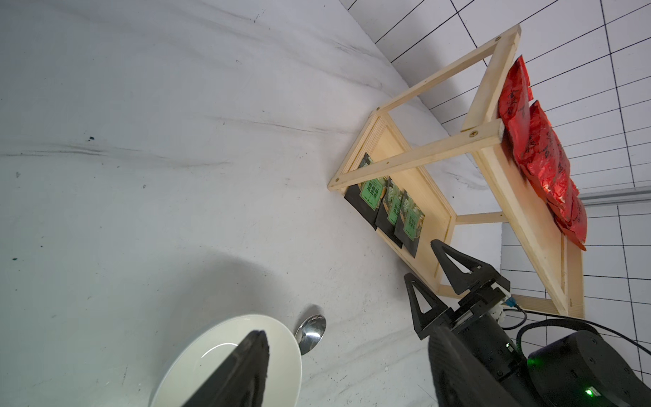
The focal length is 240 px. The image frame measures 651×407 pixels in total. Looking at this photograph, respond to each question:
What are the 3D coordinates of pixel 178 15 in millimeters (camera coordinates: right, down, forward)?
(-156, -189, 269)

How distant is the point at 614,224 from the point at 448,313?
71.9 centimetres

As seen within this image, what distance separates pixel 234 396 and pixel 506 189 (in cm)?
25.7

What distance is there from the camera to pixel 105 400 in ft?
0.681

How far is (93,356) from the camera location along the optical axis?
0.677 feet

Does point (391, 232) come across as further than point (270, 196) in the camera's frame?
Yes

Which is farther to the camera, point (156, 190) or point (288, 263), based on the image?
point (288, 263)

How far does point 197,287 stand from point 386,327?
0.984ft

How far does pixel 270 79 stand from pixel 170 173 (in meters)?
0.169

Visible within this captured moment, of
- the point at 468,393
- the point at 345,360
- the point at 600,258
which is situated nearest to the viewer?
the point at 468,393

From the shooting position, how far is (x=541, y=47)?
397 mm

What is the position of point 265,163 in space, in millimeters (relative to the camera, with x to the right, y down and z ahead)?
(-73, -47, 308)

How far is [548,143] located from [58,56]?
0.473m

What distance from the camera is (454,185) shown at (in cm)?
60.4

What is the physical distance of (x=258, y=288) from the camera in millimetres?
287

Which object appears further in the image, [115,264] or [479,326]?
[479,326]

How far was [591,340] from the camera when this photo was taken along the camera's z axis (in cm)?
21.1

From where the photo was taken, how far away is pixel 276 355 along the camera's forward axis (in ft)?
0.805

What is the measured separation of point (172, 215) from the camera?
0.809 feet

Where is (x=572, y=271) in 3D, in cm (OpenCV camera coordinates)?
(36.1, 9.2, 32.7)

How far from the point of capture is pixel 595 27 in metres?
0.351

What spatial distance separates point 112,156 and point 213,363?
205mm

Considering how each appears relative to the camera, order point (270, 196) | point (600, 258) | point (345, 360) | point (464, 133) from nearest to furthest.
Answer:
point (464, 133), point (270, 196), point (345, 360), point (600, 258)
